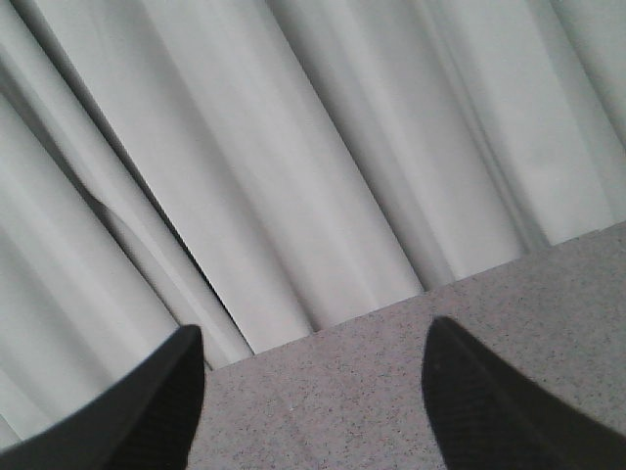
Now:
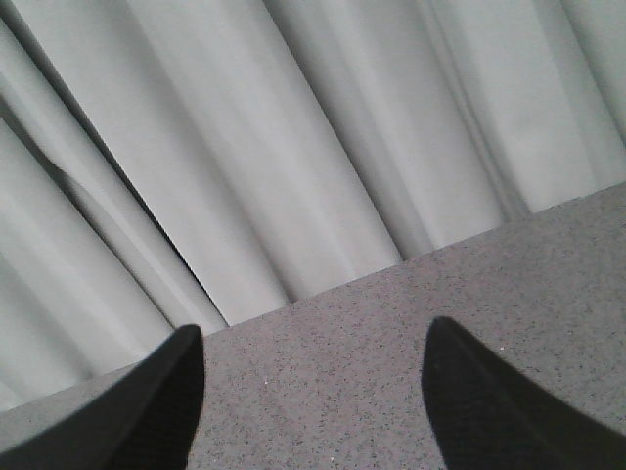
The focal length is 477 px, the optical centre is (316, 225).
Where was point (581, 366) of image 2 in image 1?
[600, 394]
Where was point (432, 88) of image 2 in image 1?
[450, 126]
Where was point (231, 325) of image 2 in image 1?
[256, 353]
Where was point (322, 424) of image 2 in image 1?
[346, 450]
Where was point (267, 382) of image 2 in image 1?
[292, 409]
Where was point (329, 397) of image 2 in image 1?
[353, 423]
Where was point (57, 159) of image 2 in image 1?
[99, 193]
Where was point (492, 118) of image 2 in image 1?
[509, 154]
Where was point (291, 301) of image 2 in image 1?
[315, 330]
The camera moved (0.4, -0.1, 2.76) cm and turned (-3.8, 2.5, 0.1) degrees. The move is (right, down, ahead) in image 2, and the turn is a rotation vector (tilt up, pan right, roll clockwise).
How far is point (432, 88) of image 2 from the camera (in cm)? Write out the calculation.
Same point in image 1: (450, 126)
Lens distortion: small
With the camera's turn undone = (450, 126) rotated by (3.8, -2.5, -0.1) degrees = (430, 94)
Disparity in y = 94 − 88 = 6 px, too small to triangulate
Depth ≈ 55.5 cm
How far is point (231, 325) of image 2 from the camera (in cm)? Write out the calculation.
Same point in image 1: (256, 353)
Lens distortion: small
With the camera's turn undone = (256, 353) rotated by (3.8, -2.5, -0.1) degrees = (236, 320)
Disparity in x = 236 − 231 = 5 px, too small to triangulate
Depth ≈ 69.6 cm
